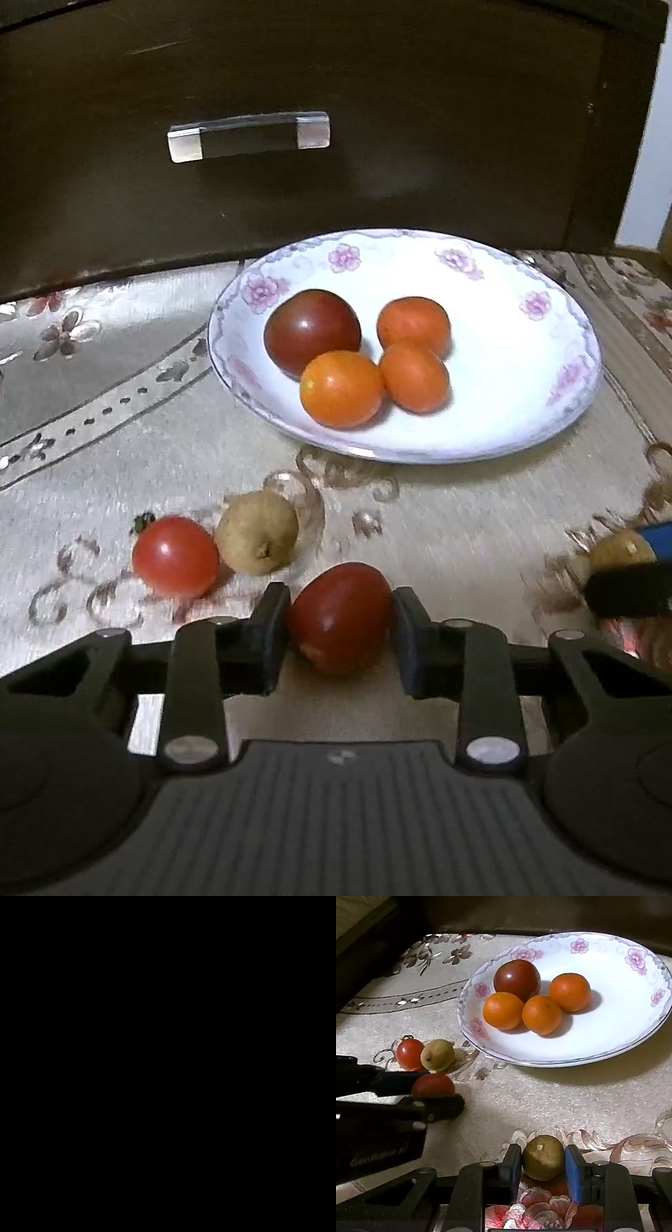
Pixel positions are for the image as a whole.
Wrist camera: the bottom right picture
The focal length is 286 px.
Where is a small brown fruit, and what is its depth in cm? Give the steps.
Position in the image: (542, 1157)
Endpoints: (543, 1134), (543, 1181)
Apparent size = 1181 - 1134 = 47 px
Actual size ~ 2.3 cm
Distance from the camera = focal length * actual size / apparent size = 286 * 2.3 / 47 = 14.0 cm
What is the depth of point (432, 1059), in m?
0.221
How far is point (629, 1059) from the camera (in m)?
0.209
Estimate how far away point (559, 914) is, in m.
0.295
